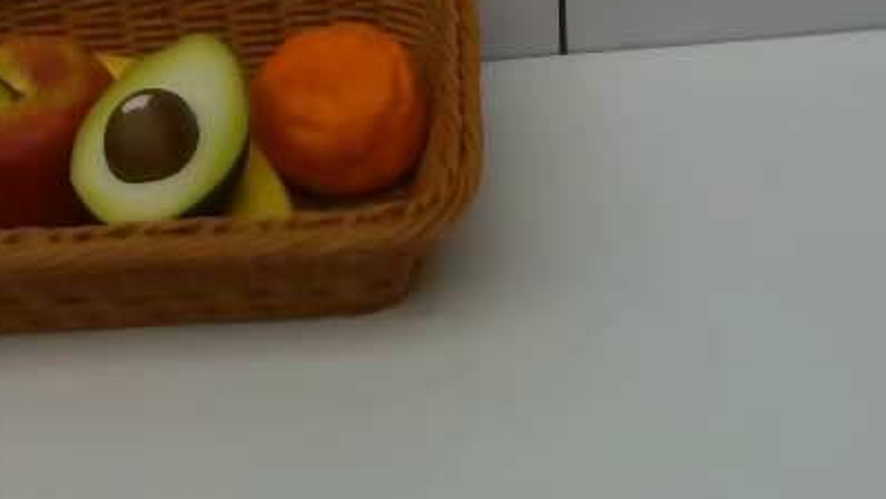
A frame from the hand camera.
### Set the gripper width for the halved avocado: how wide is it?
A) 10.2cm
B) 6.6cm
B)

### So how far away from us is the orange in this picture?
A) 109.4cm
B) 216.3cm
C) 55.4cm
C)

